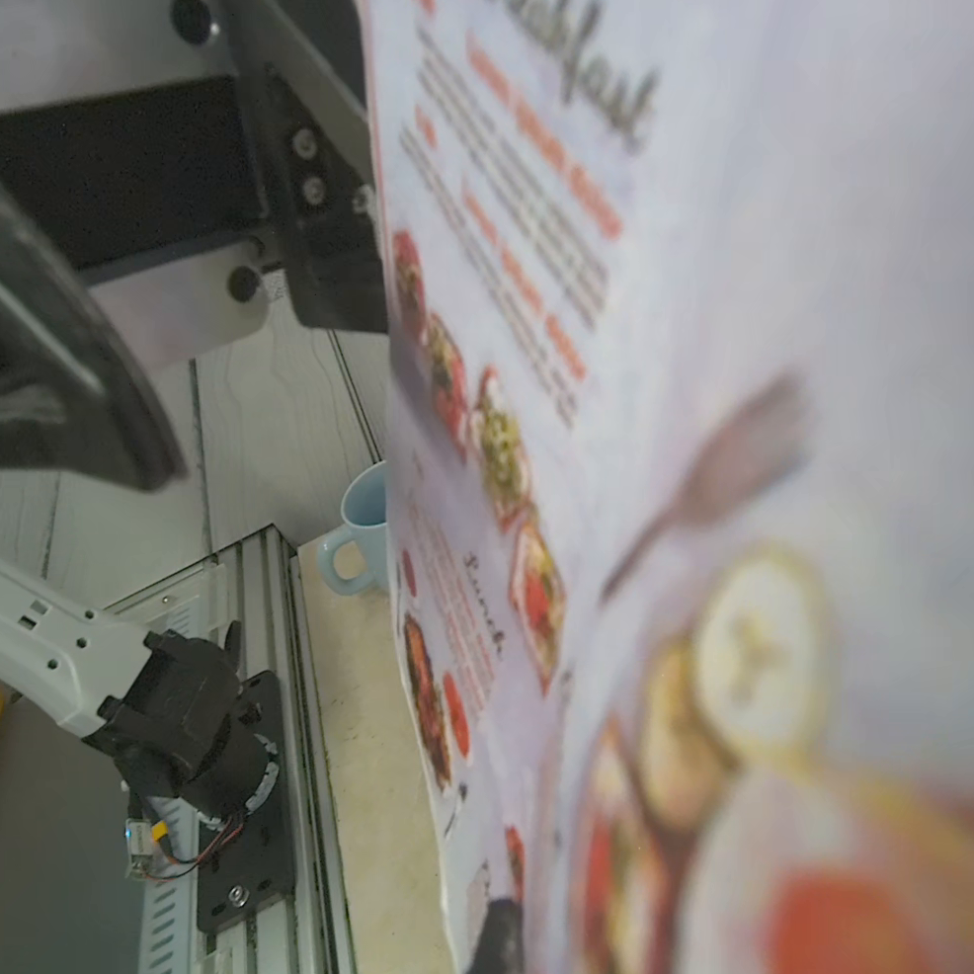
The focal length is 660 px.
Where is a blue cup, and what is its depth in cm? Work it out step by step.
Pixel: (360, 509)
Edge pixels: (351, 483), (352, 594)
Size in pixels = sqrt((352 - 351)^2 + (594 - 483)^2) = 111 px
Actual size: about 9.5 cm
Distance from the camera = focal length * actual size / size in pixels = 660 * 9.5 / 111 = 56.5 cm
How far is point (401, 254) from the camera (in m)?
0.103
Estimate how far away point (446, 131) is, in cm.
7.5
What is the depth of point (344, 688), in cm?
55.9
